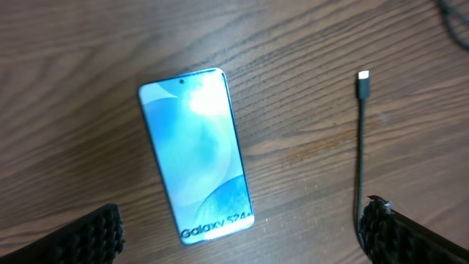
Q1. How wide is the phone at pixel (x=185, y=100) where the fingers would close on it? Reply in plain English.
A1. Best guess: 7.4 cm.

Q2. The phone at pixel (x=185, y=100) — depth? Reply in plain English.
A2. Maybe 20.5 cm.

Q3. The length of the phone at pixel (x=185, y=100) is what? Reply in plain English.
A3. I make the phone at pixel (x=185, y=100) about 15.7 cm.

